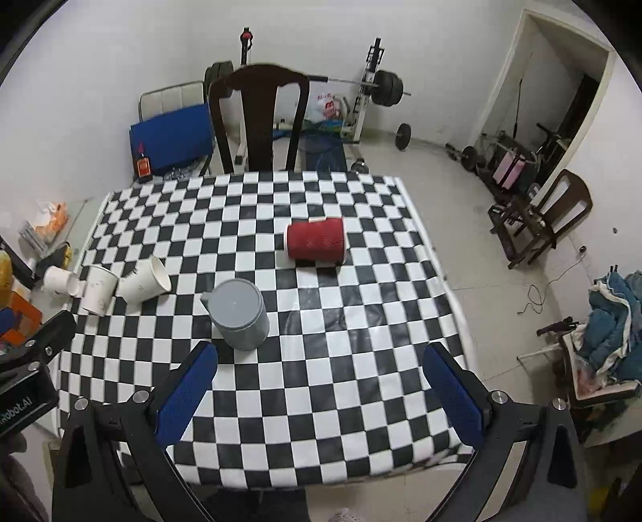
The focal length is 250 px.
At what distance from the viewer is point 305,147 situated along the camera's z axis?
5.377ft

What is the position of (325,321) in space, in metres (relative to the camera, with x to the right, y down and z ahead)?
(0.011, 0.082, 0.416)

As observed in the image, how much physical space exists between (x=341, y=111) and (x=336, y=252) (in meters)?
1.898

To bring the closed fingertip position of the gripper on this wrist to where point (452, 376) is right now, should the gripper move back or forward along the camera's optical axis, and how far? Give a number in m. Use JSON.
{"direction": "back", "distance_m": 0.045}

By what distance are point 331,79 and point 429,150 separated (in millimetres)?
1450

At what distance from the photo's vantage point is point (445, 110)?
1910 mm

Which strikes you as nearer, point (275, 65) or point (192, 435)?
point (192, 435)

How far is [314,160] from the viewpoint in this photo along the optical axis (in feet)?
5.238

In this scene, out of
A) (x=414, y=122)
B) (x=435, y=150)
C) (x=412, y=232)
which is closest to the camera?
(x=412, y=232)

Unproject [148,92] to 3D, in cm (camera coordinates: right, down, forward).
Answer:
(-89.0, -93.9, 79.3)

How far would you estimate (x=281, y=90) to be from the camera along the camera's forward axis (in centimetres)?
165.1

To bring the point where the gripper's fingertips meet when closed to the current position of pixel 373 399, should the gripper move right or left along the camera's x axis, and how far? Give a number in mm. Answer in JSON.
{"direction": "right", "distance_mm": 86}

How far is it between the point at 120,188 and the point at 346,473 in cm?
135.9

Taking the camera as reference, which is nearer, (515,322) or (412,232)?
(412,232)

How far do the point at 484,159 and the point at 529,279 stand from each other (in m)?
1.597

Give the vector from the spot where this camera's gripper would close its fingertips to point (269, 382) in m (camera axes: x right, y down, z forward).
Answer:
(-0.078, 0.132, 0.220)

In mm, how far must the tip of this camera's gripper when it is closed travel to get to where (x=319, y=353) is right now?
272

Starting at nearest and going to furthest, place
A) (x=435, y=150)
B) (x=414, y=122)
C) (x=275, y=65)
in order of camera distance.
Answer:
(x=275, y=65) → (x=414, y=122) → (x=435, y=150)

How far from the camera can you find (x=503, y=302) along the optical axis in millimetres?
1350

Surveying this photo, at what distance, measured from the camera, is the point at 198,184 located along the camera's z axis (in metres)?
0.560

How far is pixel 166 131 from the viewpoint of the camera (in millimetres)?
899

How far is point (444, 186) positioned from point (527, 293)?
118.9 cm

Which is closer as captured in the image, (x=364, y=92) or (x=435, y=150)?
(x=364, y=92)

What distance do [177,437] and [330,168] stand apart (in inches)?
67.56

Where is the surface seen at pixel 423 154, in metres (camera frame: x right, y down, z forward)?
(1.100, -1.245, 2.237)

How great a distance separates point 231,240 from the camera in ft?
1.574

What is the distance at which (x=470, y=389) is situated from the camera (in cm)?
7.3
